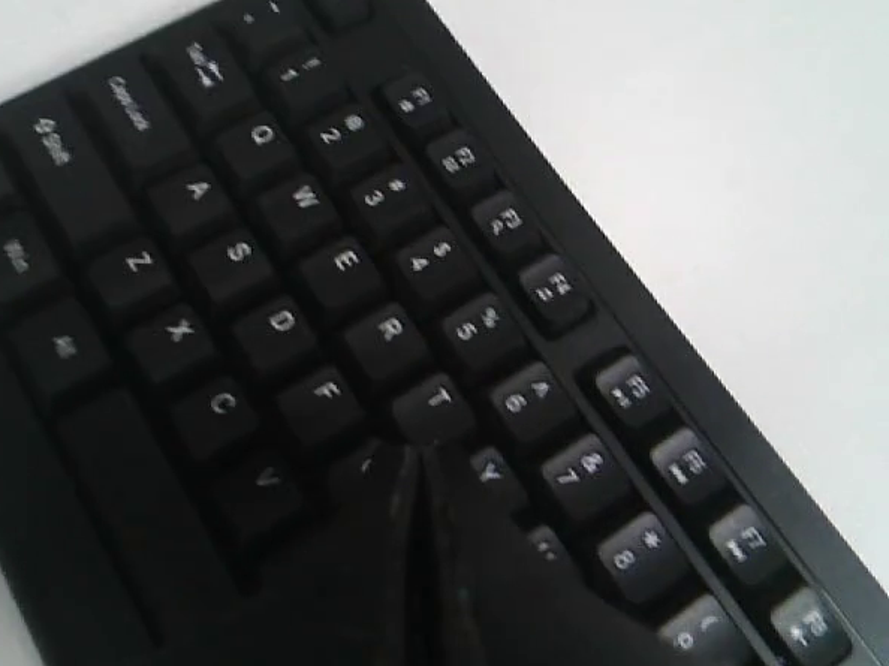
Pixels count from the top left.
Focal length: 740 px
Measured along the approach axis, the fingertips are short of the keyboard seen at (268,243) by 5.9 cm.
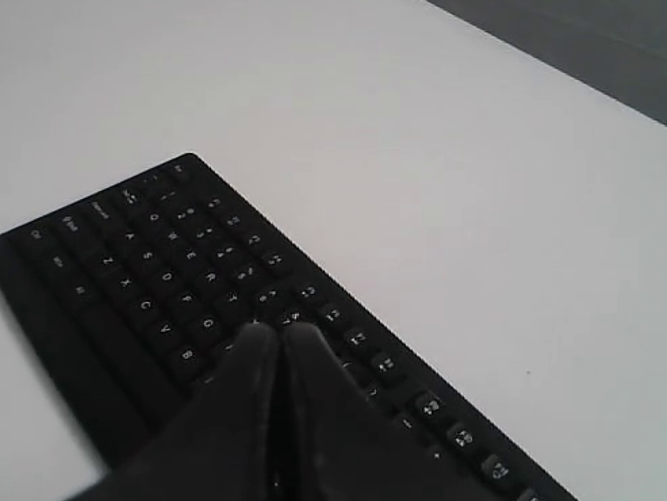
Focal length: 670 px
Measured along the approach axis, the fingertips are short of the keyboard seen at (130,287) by 21.6 cm.
